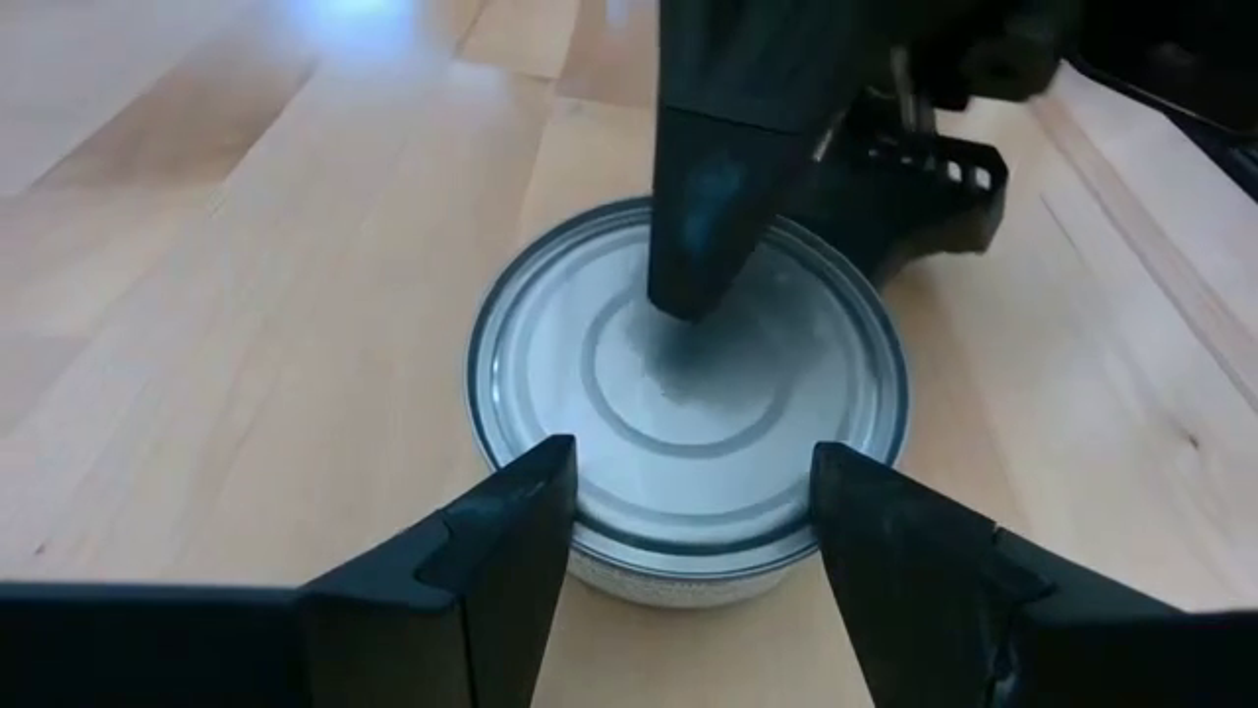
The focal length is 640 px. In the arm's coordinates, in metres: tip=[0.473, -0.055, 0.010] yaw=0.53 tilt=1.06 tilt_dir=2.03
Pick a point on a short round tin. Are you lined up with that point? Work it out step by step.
Short round tin: pixel (686, 402)
Spot straight below the gripper: (693, 471)
Error right in the picture: about -0.002 m
Error up in the picture: about 0.010 m
Picture right, in the arm's axes = (cos(yaw), sin(yaw)) = (cos(0.53), sin(0.53)) = (0.863, 0.506)
Picture up, in the arm's axes = (-sin(yaw), cos(yaw)) = (-0.506, 0.863)
Move = error right * picture right + error up * picture up = -0.002 * (0.863, 0.506) + 0.010 * (-0.506, 0.863) = (-0.007, 0.008) m
New position = tip + move = (0.473, -0.055) + (-0.007, 0.008) = (0.466, -0.047) m
Length of the move = sqrt((-0.007)^2 + 0.008^2) = 0.011 m
Lined up (within 0.02 m)? 0.011 < 0.02, so yes
